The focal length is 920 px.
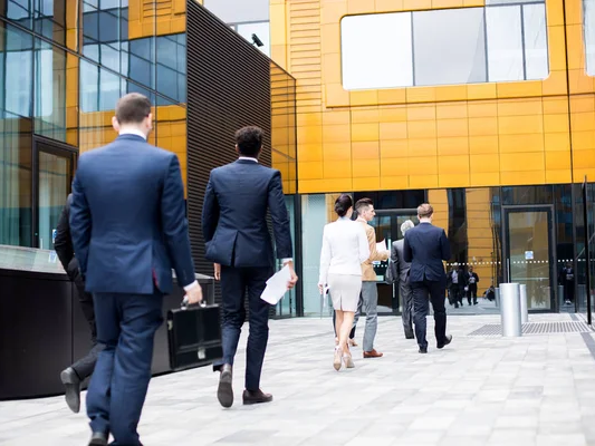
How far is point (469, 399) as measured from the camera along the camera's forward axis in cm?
666

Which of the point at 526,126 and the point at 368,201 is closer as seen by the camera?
the point at 368,201

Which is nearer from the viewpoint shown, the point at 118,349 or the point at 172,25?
the point at 118,349

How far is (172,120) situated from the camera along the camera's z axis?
56.1 ft

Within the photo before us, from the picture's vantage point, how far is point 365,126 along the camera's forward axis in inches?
932

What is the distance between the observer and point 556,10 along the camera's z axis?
22967 mm

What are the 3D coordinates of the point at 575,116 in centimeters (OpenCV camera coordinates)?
(647, -248, 2158)

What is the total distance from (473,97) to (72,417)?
1853 cm

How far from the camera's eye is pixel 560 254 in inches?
883

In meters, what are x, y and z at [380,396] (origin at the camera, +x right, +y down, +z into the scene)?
(0.62, 1.30, 6.93)

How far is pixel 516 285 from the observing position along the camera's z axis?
13758 millimetres

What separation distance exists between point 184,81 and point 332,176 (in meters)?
7.14

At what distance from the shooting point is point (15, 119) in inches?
485

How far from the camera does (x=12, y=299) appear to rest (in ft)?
22.9

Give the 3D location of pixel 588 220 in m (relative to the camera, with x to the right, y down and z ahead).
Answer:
(4.54, -0.04, 14.42)

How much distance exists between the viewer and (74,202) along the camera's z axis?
4.38 m

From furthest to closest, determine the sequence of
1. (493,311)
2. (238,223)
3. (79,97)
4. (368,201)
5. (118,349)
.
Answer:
(493,311)
(79,97)
(368,201)
(238,223)
(118,349)

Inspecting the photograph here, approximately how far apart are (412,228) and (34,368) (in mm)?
5690

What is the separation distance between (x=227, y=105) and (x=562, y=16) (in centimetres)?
901

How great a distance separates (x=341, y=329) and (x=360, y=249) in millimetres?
800

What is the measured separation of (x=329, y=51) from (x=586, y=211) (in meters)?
10.6

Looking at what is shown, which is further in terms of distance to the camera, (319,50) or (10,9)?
(319,50)

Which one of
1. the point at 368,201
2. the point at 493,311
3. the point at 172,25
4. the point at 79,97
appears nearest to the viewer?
the point at 368,201
